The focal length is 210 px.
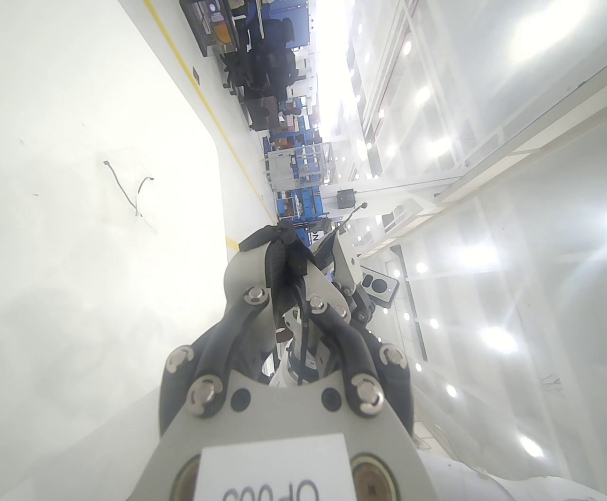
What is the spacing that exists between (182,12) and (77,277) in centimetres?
305.7

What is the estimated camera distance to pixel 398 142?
19.538 feet

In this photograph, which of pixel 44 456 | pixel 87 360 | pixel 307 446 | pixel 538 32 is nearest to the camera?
pixel 307 446

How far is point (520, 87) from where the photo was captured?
3.372 meters

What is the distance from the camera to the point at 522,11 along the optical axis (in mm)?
3177

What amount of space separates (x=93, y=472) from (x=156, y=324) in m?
0.156

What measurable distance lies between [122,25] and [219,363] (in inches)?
21.20

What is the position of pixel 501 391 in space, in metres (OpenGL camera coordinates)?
(4.105, -2.784, -4.135)

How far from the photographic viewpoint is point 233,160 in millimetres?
3033

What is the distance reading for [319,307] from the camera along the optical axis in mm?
88

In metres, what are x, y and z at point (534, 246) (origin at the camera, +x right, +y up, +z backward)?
(4.231, 0.044, -3.696)

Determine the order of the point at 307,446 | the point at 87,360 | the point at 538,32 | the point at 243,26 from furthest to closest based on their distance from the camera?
the point at 538,32
the point at 243,26
the point at 87,360
the point at 307,446

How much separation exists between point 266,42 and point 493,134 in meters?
4.222

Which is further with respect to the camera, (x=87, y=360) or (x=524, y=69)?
(x=524, y=69)

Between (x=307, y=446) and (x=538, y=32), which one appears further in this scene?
(x=538, y=32)

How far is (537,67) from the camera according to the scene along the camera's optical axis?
3163 millimetres

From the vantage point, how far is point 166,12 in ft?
5.781

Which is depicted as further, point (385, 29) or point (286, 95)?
point (385, 29)

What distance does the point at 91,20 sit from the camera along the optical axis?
11.16 inches

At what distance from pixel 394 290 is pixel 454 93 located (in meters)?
6.074

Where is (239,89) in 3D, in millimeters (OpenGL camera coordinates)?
(-897, 2710, -3610)

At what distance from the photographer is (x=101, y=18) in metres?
0.300

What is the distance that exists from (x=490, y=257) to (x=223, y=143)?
545.4cm
